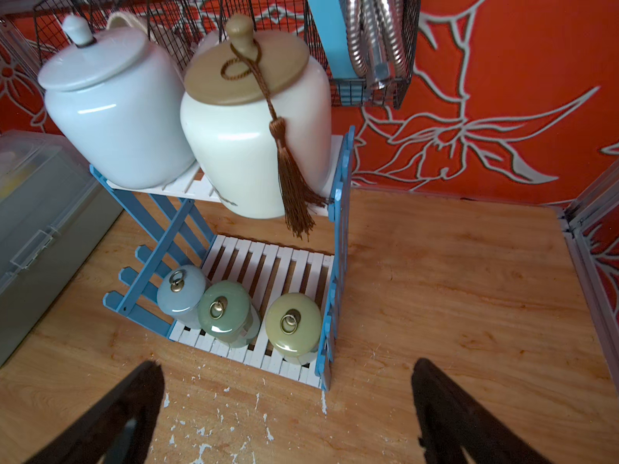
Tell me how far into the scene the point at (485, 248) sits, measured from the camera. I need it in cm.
About 51.9 centimeters from the camera.
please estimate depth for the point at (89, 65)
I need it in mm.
Close to 192 millimeters.
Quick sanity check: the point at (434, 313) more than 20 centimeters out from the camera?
yes
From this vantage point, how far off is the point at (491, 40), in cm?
Roughly 38.6 centimeters.
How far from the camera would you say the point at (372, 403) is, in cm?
About 39.8 centimeters.
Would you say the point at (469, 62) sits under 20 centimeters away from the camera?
no
